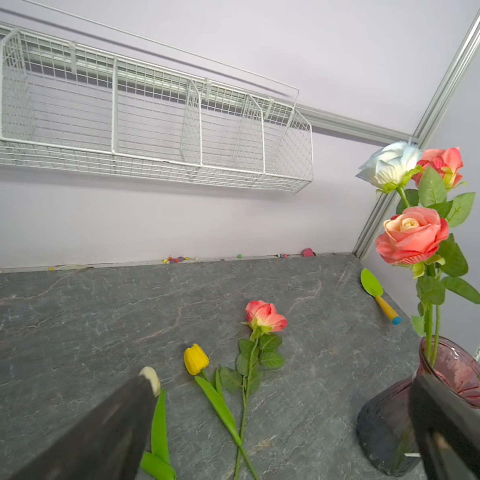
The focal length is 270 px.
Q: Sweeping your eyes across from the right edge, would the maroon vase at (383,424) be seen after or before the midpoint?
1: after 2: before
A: 2: before
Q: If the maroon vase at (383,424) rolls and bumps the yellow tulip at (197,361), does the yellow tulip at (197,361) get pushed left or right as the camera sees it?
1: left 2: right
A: 1: left
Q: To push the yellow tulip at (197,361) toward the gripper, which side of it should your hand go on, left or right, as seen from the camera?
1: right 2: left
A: 2: left
